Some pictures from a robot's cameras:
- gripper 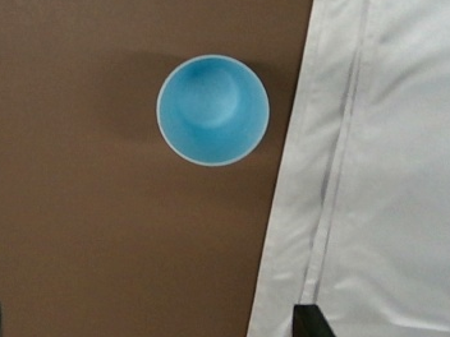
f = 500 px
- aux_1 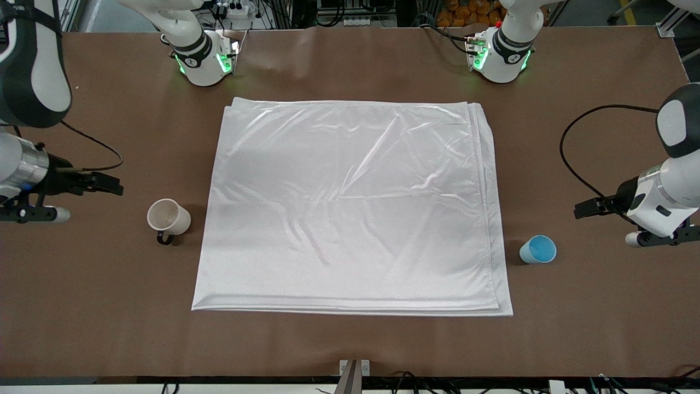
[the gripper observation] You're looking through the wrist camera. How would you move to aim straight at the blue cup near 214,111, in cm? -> 3.9 cm to the right and 6.3 cm up, roughly.
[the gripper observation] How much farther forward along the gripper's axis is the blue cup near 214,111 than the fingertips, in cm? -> Estimated 26.3 cm.
